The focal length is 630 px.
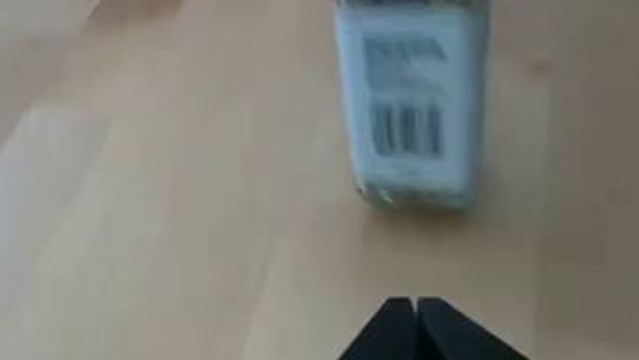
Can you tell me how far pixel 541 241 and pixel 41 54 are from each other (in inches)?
10.13

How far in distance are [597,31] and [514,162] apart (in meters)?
0.087

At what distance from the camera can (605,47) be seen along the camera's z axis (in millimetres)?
277

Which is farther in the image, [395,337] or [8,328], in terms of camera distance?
[8,328]

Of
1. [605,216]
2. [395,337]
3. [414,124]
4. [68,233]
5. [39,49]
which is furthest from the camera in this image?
[39,49]

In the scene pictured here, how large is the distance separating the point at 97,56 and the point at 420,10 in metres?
0.202

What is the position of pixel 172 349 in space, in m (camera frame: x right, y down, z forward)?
(-0.051, 0.059, 0.214)

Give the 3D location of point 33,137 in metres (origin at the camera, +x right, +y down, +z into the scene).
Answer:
(-0.129, -0.019, 0.287)

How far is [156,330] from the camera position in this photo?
8.64 inches

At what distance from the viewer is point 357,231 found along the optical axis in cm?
23.4

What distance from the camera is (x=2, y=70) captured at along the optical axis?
319 mm

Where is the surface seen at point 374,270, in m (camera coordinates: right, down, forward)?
(0.020, 0.033, 0.223)

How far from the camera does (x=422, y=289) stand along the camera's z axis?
0.216m

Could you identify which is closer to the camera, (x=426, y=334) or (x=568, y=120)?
(x=426, y=334)

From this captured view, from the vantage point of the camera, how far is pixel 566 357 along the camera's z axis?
0.637 ft

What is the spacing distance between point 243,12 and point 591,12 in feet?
0.554

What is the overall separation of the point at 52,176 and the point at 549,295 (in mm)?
207

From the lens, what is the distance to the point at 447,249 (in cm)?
22.4

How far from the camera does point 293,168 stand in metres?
0.257

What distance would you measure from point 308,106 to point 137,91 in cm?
8.3

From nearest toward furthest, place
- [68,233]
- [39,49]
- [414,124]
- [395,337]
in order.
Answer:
[395,337]
[414,124]
[68,233]
[39,49]

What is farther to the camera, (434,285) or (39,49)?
(39,49)

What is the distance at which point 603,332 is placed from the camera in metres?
0.198
